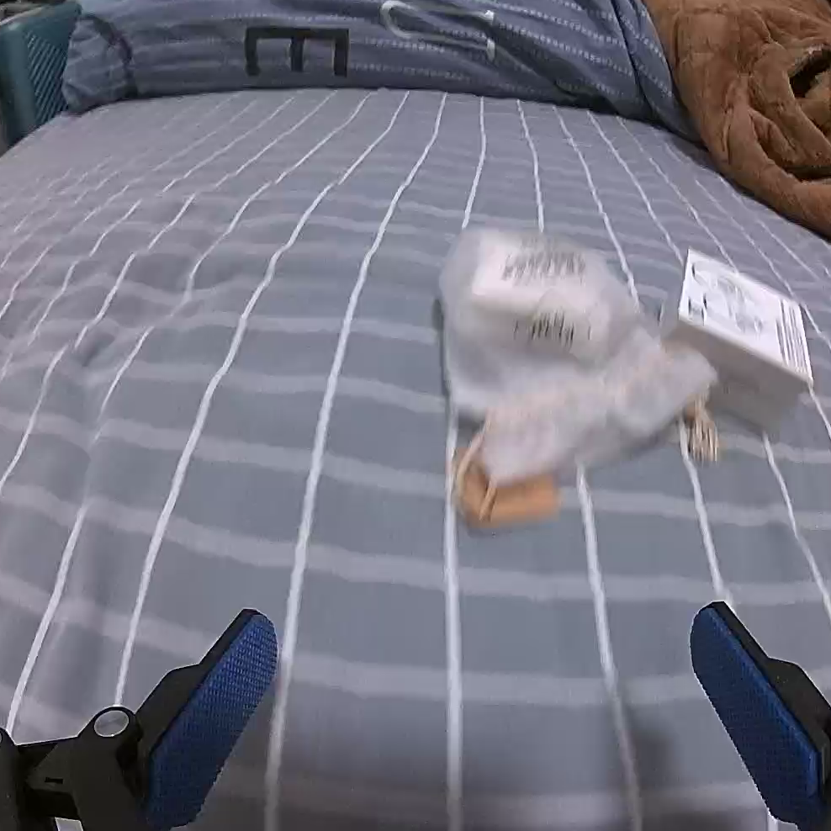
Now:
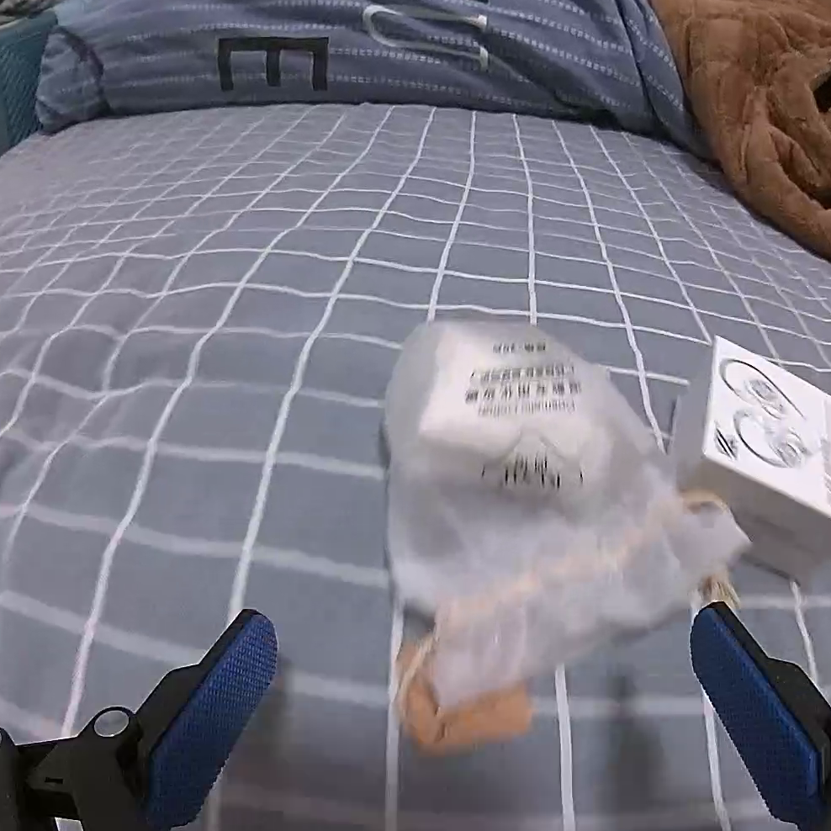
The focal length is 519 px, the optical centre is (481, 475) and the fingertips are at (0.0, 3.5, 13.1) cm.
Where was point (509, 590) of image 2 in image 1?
[539, 402]
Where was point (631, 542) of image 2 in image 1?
[629, 380]
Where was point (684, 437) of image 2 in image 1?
[666, 321]
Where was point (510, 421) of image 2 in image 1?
[536, 289]
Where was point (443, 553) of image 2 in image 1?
[488, 382]
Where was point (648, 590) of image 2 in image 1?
[645, 410]
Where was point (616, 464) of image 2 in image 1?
[615, 326]
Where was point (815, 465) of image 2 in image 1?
[770, 335]
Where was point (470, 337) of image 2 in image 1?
[502, 239]
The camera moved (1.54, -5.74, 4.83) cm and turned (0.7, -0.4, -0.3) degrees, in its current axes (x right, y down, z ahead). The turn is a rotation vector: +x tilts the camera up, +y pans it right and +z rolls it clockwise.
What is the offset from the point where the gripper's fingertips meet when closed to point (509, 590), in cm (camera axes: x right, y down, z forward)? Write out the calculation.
In image 1: (539, 402)
Lens distortion: small
Corrected for the turn = (539, 402) rotated by (-0.7, 0.4, 0.3) degrees = (543, 409)
Shift in y = 409 − 590 = -181 px
Pixels from centre = 409 − 475 = -66 px
Depth = (focal length × move down − pixels from centre × move ahead) / shift = (519 × (-5.74) − (-66) × 4.83) / (-181) = (-2979.06 − (-318.78)) / (-181) = -2660.28 / (-181) = 14.7 cm
Right of the camera = (x − centre x) × depth / focal length = (509 − 481) × 14.7 / 519 = 0.8 cm
Down from the camera = (y − centre y) × depth / focal length = (590 − 475) × 14.7 / 519 = 3.3 cm
Offset = (right, down, depth) − fingertips = (0.8, 3.3, 14.7) − (0.0, 3.5, 13.1) = (0.8, -0.2, 1.6) cm
Is that point where the fingertips would close? no
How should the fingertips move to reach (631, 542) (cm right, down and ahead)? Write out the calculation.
In image 1: (629, 380)
Lens distortion: small
Corrected for the turn = (629, 380) rotated by (-0.7, 0.4, 0.3) degrees = (633, 387)
Shift in y = 387 − 542 = -155 px
Pixels from centre = 387 − 475 = -88 px
Depth = (focal length × move down − pixels from centre × move ahead) / shift = (519 × (-5.74) − (-88) × 4.83) / (-155) = (-2979.06 − (-425.04)) / (-155) = -2554.02 / (-155) = 16.5 cm
Right of the camera = (x − centre x) × depth / focal length = (631 − 481) × 16.5 / 519 = 4.8 cm
Down from the camera = (y − centre y) × depth / focal length = (542 − 475) × 16.5 / 519 = 2.1 cm
Offset = (right, down, depth) − fingertips = (4.8, 2.1, 16.5) − (0.0, 3.5, 13.1) = (4.8, -1.4, 3.4) cm
Is that point where the fingertips would close? no
